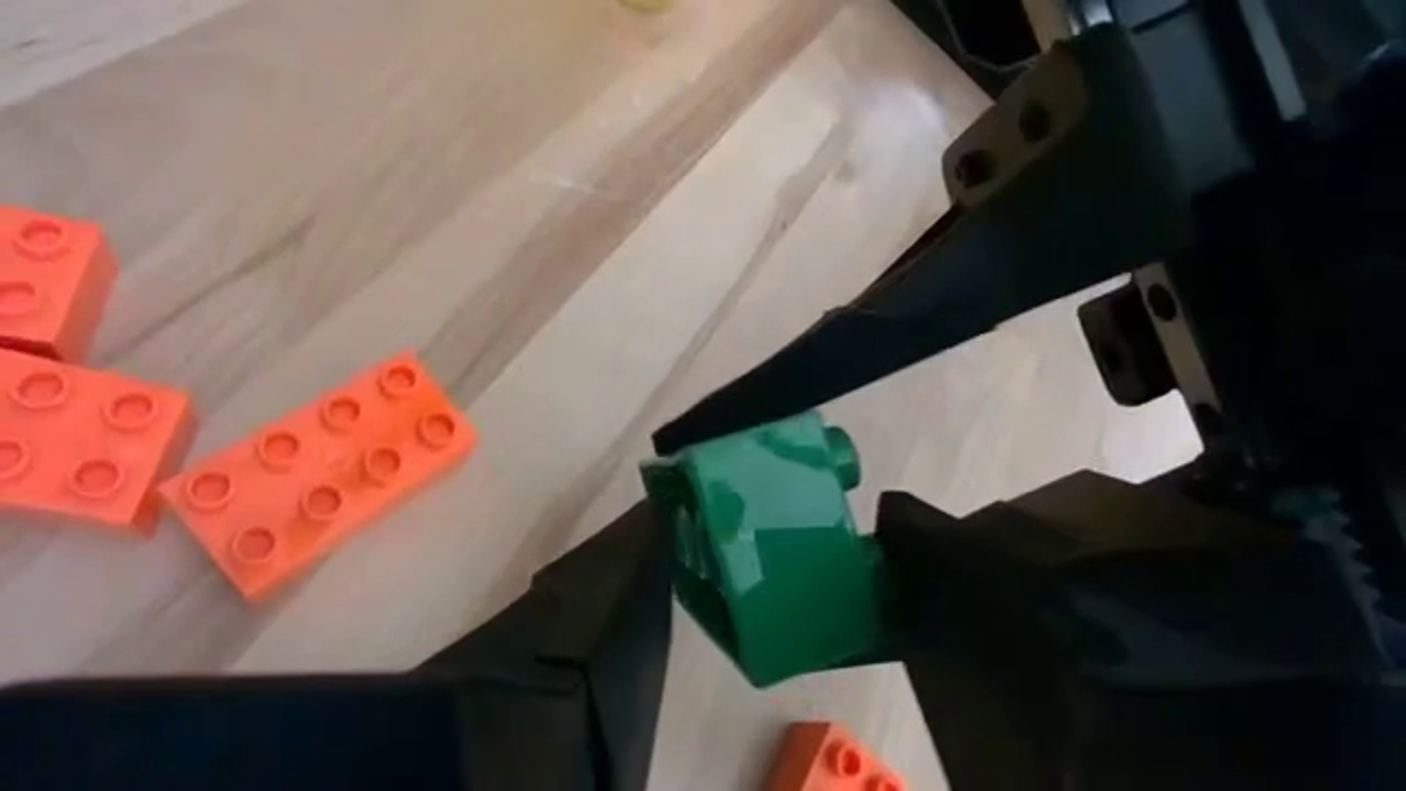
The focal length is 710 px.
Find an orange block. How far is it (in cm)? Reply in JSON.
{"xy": [275, 497], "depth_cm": 15.7}
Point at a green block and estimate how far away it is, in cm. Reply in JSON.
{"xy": [778, 570], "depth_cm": 10.1}
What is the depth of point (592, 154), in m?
0.26
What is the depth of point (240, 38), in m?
0.21
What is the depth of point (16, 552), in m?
0.15
